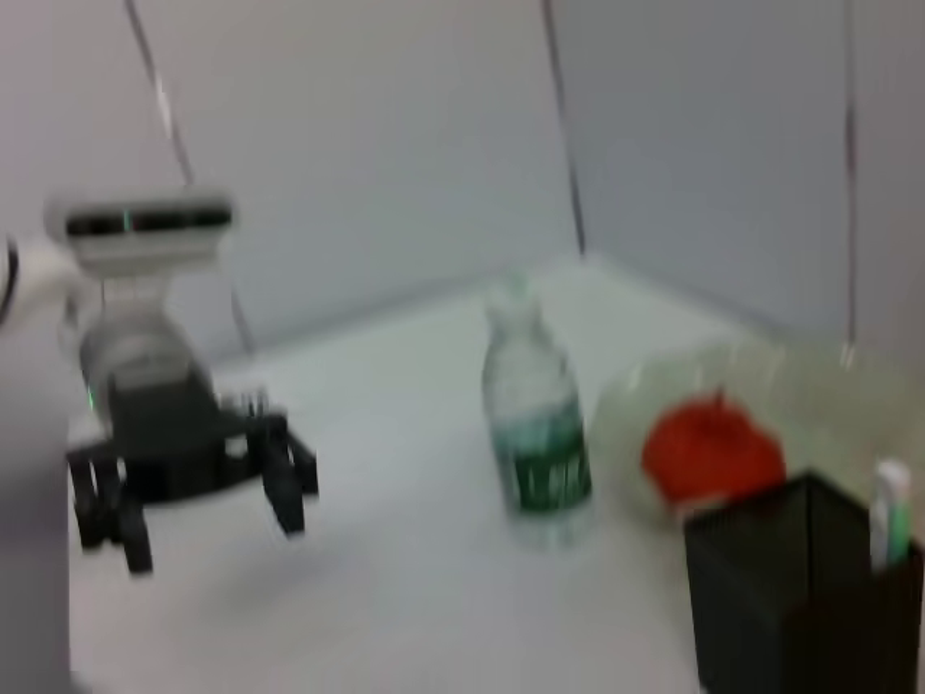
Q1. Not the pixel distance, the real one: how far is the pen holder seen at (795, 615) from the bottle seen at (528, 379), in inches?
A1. 8.5 inches

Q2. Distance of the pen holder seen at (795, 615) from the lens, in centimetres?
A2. 34.5 centimetres

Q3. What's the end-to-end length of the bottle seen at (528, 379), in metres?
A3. 0.168 metres

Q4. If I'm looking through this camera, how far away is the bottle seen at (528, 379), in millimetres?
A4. 519 millimetres

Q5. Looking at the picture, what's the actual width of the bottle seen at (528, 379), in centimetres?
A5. 5.6 centimetres

